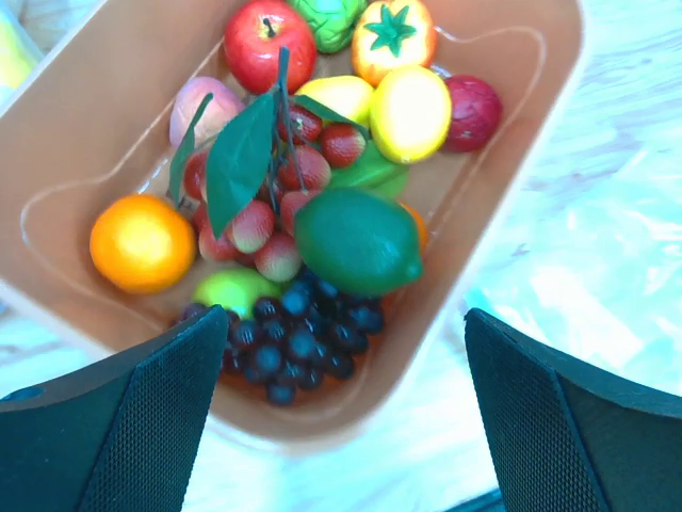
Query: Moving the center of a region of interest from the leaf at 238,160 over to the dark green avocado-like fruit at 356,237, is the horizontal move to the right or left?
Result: Right
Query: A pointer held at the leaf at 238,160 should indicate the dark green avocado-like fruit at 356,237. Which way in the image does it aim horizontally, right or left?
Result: Right
